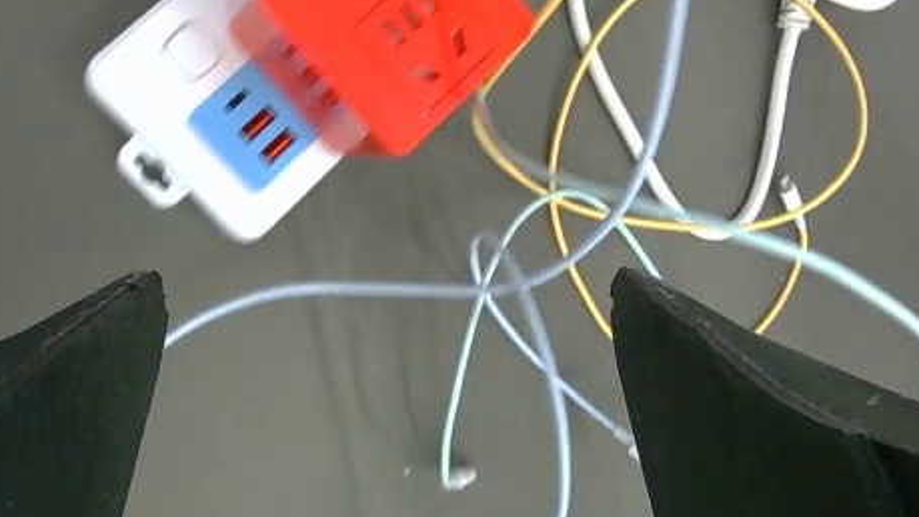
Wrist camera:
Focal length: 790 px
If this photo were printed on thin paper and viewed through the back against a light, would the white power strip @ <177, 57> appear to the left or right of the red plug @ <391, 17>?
right
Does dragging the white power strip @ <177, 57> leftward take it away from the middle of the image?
yes
